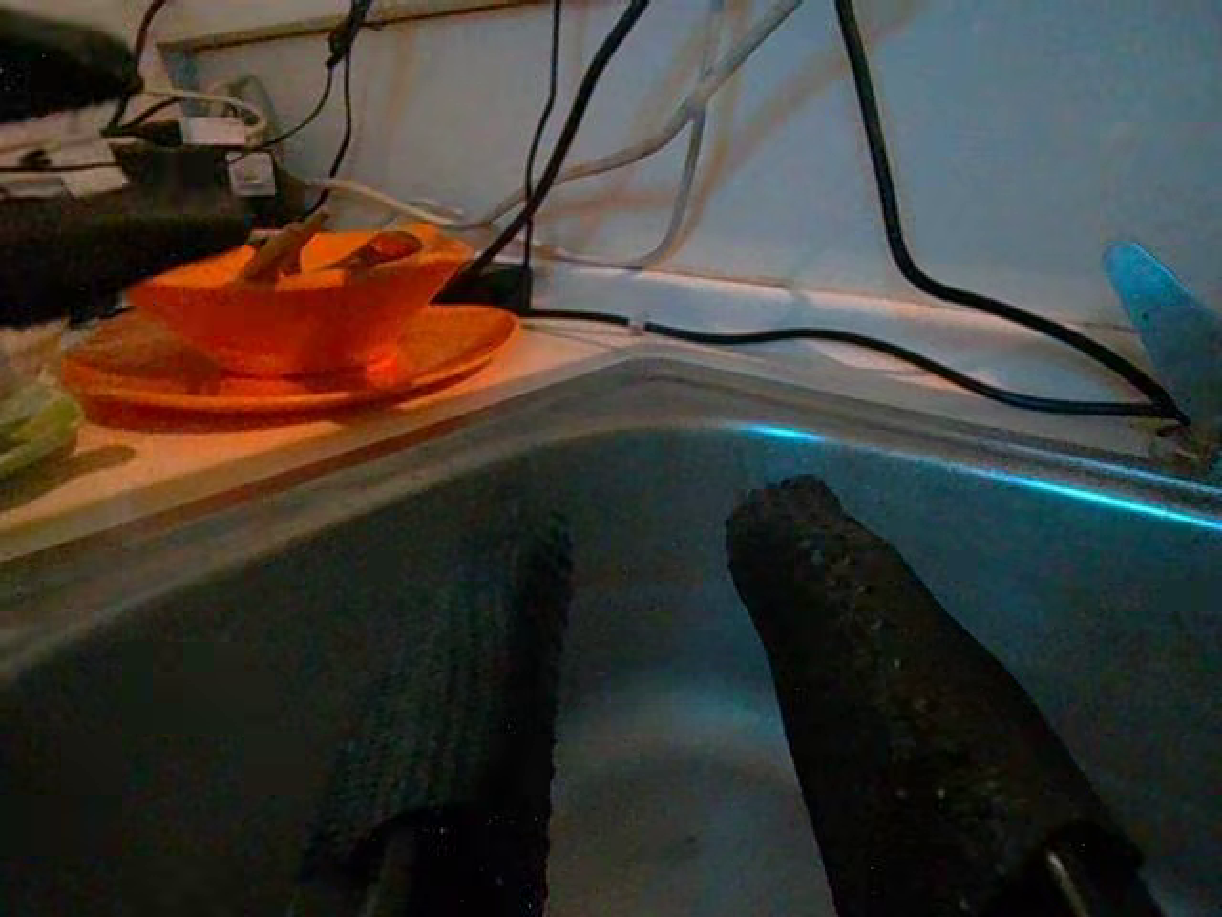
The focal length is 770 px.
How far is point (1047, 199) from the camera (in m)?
0.336
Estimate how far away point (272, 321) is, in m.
0.344
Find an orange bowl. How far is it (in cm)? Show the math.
Location: (329, 319)
Edge pixels: (168, 327), (443, 283)
Size in the image = √((443 − 168)² + (327 − 283)²) = 278 px
True size ≈ 12.7 cm
Depth = focal length × true size / size in the image = 770 × 12.7 / 278 = 35.2 cm
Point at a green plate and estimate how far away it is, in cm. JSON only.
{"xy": [31, 434], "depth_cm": 28.2}
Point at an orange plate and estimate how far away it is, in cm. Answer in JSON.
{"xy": [134, 363], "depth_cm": 38.6}
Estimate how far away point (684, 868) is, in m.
0.329
